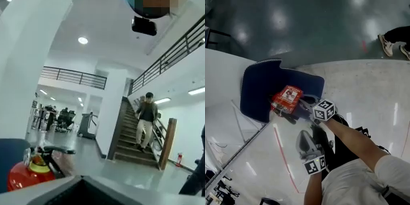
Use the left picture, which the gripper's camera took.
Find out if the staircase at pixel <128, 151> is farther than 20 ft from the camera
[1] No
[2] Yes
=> [1] No
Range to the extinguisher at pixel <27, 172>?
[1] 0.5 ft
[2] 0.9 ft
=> [1] 0.5 ft
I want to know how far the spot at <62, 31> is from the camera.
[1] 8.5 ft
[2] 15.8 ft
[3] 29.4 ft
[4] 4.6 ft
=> [2] 15.8 ft
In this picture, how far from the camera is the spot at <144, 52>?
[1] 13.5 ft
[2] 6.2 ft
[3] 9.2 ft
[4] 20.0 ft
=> [4] 20.0 ft
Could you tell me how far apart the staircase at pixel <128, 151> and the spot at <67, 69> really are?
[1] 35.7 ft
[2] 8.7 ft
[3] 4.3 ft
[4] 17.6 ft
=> [4] 17.6 ft
